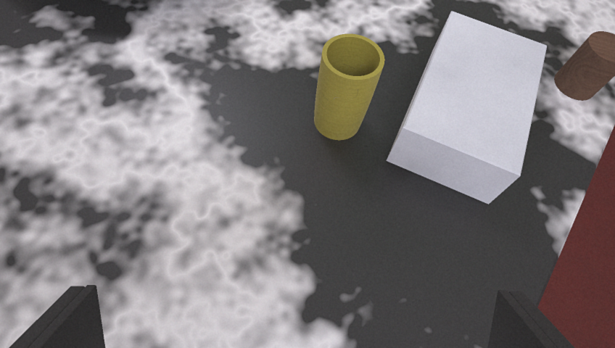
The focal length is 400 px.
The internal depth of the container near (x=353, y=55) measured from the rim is 4.8 centimeters.
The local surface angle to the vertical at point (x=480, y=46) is 90 degrees.
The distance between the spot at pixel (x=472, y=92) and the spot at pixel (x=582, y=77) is 9.4 centimeters.
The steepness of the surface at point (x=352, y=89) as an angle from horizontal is 90 degrees.
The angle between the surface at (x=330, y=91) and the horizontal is 89 degrees.
